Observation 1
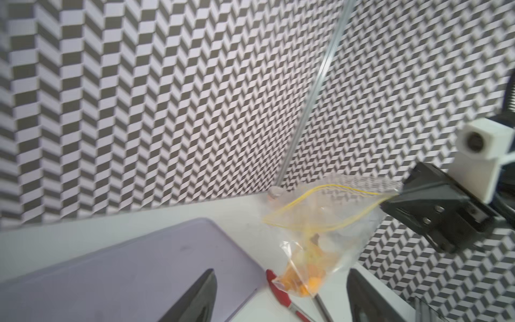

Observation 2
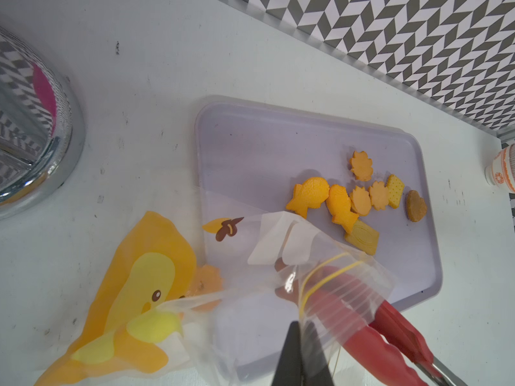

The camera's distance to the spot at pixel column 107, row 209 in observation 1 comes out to 46cm.
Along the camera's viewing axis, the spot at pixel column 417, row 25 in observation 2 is 31cm out.
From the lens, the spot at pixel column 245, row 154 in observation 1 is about 74cm away.
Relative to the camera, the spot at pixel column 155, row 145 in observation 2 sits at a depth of 23cm.
